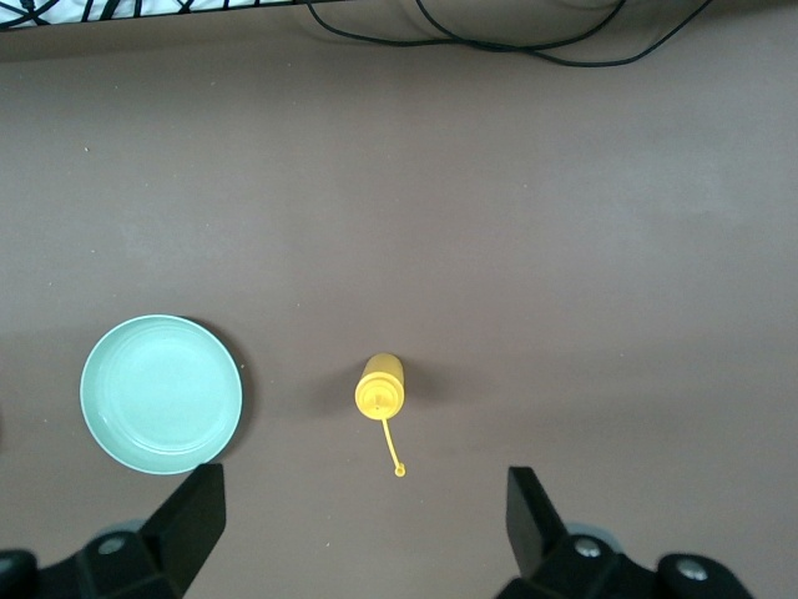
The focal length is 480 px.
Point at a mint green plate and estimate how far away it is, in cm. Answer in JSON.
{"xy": [162, 381], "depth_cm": 60.4}
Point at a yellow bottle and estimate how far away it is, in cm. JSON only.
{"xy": [380, 387], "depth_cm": 45.9}
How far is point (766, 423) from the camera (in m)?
0.61
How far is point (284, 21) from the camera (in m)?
0.59
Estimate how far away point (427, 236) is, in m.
0.60
